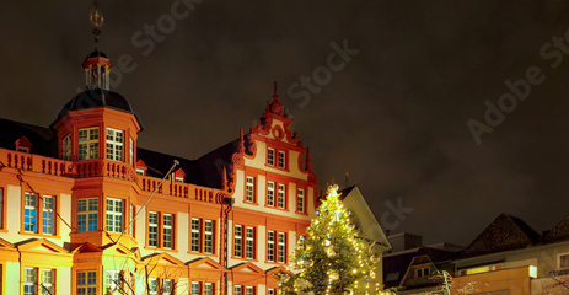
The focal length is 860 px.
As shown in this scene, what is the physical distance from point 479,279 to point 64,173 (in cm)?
2684

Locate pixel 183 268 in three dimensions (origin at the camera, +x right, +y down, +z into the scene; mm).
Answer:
(-5356, 6428, 44920)

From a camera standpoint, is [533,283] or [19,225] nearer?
[19,225]

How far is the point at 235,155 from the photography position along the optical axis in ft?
162

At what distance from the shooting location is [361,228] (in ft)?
214

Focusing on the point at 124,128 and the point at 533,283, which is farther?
the point at 533,283

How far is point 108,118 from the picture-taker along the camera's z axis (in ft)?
139

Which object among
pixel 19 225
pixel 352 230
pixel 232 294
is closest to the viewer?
pixel 352 230

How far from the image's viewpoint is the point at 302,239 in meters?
23.0

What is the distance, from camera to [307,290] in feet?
72.2

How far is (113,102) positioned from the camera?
143ft

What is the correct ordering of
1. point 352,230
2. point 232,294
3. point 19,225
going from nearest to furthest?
1. point 352,230
2. point 19,225
3. point 232,294

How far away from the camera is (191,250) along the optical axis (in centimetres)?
4621

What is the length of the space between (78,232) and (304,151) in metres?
17.0

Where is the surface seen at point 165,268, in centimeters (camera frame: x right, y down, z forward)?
(-620, 628, 4384)

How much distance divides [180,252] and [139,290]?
3744 millimetres

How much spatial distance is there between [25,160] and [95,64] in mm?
7527

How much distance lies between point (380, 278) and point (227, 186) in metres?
25.4

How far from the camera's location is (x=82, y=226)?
41.2 meters

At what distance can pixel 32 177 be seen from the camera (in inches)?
1579

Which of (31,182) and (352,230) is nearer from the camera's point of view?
(352,230)

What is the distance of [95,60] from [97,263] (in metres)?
11.3

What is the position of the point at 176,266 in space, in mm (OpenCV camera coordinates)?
(-5693, 6235, 44461)
